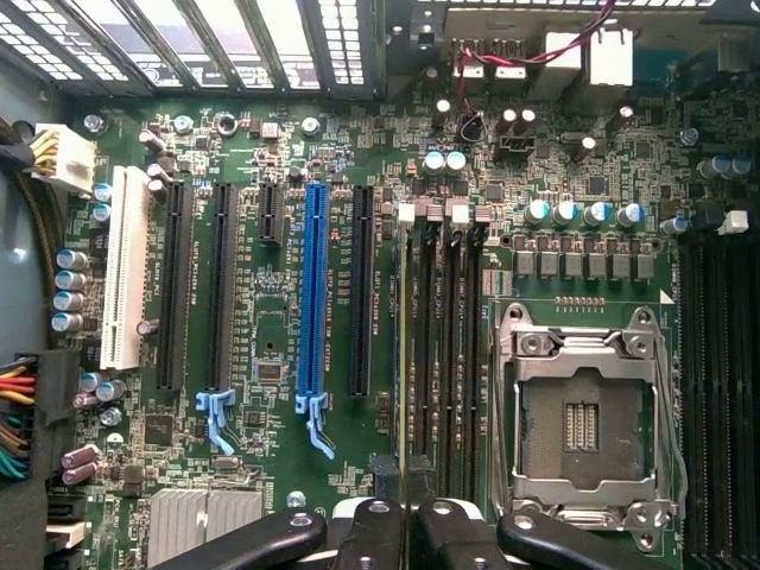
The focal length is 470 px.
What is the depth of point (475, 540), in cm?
8.5
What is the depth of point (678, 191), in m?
0.207
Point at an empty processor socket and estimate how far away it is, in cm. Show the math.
Pixel: (581, 416)
Endpoints: (513, 432), (661, 419)
Size in the image = sqrt((661 - 513)^2 + (432 - 419)^2) = 149 px
Actual size: about 6.2 cm
Distance from the camera = focal length * actual size / size in the image = 470 * 6.2 / 149 = 19.6 cm
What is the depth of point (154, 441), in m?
0.202
